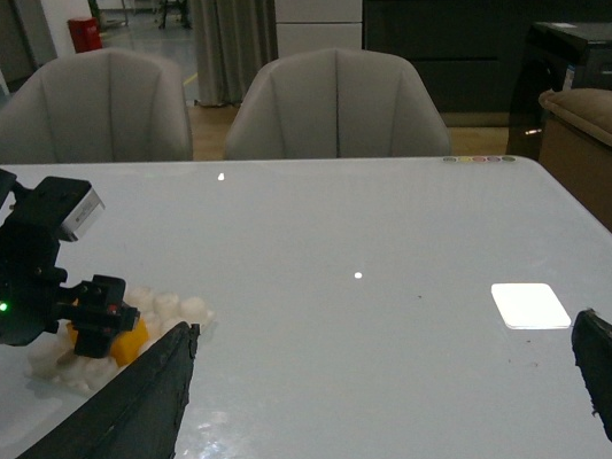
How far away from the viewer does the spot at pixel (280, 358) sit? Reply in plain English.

In this image, the depth of the spot at pixel (280, 358) is roughly 44.6 cm.

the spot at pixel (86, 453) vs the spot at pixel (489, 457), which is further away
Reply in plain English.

Of the spot at pixel (86, 453) and the spot at pixel (489, 457), the one farther from the camera is the spot at pixel (489, 457).

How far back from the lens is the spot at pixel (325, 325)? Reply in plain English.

Looking through the camera, the spot at pixel (325, 325) is about 48.7 cm away.

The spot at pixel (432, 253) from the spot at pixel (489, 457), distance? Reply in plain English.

Going straight from the spot at pixel (432, 253) to the spot at pixel (489, 457) covers 29.2 cm.

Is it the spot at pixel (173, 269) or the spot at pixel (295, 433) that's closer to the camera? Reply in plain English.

For the spot at pixel (173, 269) versus the spot at pixel (295, 433), closer to the camera is the spot at pixel (295, 433).

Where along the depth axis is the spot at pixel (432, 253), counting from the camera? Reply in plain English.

The spot at pixel (432, 253) lies at roughly 60.1 cm from the camera.

